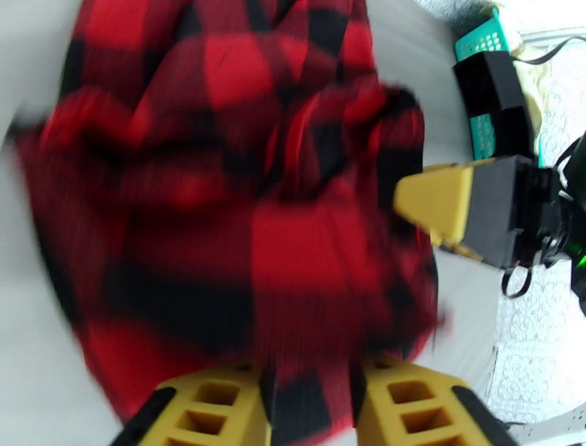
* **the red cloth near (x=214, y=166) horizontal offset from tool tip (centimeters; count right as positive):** -4.4
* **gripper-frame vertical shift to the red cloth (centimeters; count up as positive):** 4.1
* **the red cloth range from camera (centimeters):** 14.3
